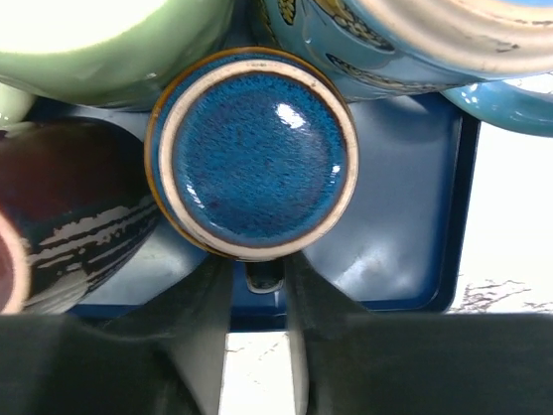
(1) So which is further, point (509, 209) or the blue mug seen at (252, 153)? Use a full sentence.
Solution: In this photo, of point (509, 209) and the blue mug seen at (252, 153), the more distant one is point (509, 209).
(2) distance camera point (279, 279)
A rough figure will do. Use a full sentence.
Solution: The distance from the camera to point (279, 279) is 141 millimetres.
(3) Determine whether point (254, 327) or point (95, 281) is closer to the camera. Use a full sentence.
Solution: In the depth comparison of point (254, 327) and point (95, 281), the closer one is point (95, 281).
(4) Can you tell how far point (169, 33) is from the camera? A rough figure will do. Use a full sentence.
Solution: Point (169, 33) lies at roughly 87 millimetres from the camera.
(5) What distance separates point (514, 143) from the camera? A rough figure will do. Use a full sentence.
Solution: The camera sees point (514, 143) at a depth of 193 millimetres.
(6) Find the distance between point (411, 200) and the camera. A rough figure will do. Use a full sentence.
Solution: The distance between the lens and point (411, 200) is 191 millimetres.
